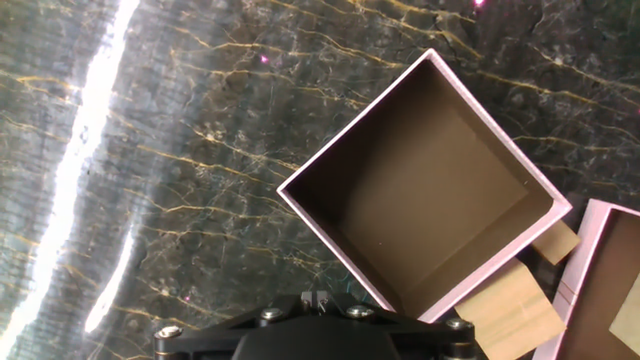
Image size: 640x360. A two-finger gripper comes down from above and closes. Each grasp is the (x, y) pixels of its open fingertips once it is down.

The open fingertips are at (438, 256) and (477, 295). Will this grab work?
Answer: Yes

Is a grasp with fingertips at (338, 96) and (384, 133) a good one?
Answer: Yes

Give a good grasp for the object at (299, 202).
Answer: [[473, 142], [501, 118]]

